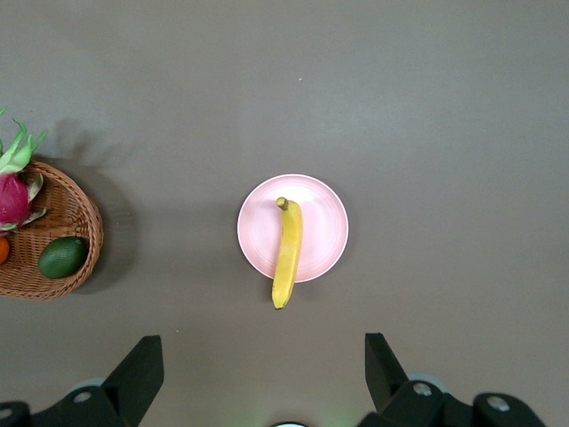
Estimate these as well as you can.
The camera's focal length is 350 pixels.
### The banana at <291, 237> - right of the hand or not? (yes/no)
Yes.

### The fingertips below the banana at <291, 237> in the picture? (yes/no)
Yes.

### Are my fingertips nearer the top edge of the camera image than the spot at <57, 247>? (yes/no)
No.

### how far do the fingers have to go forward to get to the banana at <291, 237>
415 mm.

